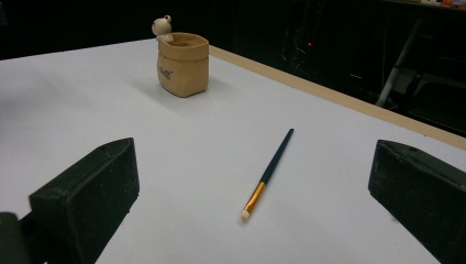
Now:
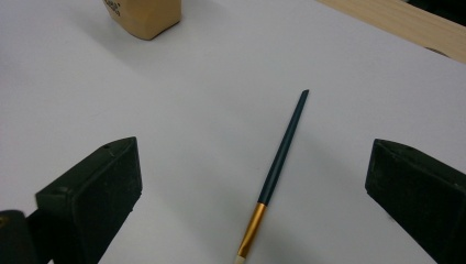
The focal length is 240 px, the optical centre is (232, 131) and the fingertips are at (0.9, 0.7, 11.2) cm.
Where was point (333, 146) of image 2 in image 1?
[313, 159]
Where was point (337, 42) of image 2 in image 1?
[313, 109]
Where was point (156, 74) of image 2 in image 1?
[187, 114]
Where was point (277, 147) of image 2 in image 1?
[272, 156]
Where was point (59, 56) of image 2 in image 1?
[119, 100]
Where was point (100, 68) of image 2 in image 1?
[148, 108]
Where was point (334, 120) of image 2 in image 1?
[313, 146]
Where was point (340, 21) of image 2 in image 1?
[314, 100]
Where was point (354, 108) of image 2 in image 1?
[327, 141]
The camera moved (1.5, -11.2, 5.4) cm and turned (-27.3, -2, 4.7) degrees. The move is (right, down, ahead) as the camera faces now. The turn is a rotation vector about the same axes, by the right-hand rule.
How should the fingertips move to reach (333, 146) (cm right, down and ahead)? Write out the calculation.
Match in image 1: (313, 159)
Lens distortion: small
Corrected for the turn = (313, 159) rotated by (27.3, 2, -4.7) degrees = (326, 32)
Parallax in y = 32 − 146 = -114 px
Pixels from centre = 32 − 131 = -99 px
Depth = (focal length × move down − pixels from centre × move ahead) / parallax = (240 × (-11.2) − (-99) × 5.4) / (-114) = (-2688 − (-534.6)) / (-114) = -2153.4 / (-114) = 18.9 cm
Right of the camera = (x − centre x) × depth / focal length = (333 − 232) × 18.9 / 240 = 8.0 cm
Down from the camera = (y − centre y) × depth / focal length = (146 − 131) × 18.9 / 240 = 1.2 cm
From the fingertips = (right, down, depth) − fingertips = (8.0, 1.2, 18.9) − (0.9, 0.7, 11.2) = (7.1, 0.5, 7.7) cm
Would the fingertips close on that exact spot? no
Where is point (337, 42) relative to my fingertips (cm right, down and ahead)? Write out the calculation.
Match in image 1: (313, 109)
Lens distortion: small
Corrected for the turn = (313, 109) rotated by (27.3, 2, -4.7) degrees = (331, -33)
Parallax in y = -33 − 42 = -75 px
Pixels from centre = -33 − 131 = -164 px
Depth = (focal length × move down − pixels from centre × move ahead) / parallax = (240 × (-11.2) − (-164) × 5.4) / (-75) = (-2688 − (-885.6)) / (-75) = -1802.4 / (-75) = 24.0 cm
Right of the camera = (x − centre x) × depth / focal length = (337 − 232) × 24.0 / 240 = 10.5 cm
Down from the camera = (y − centre y) × depth / focal length = (42 − 131) × 24.0 / 240 = -8.9 cm
From the fingertips = (right, down, depth) − fingertips = (10.5, -8.9, 24.0) − (0.9, 0.7, 11.2) = (9.6, -9.6, 12.8) cm
Would the fingertips close on that exact spot? no
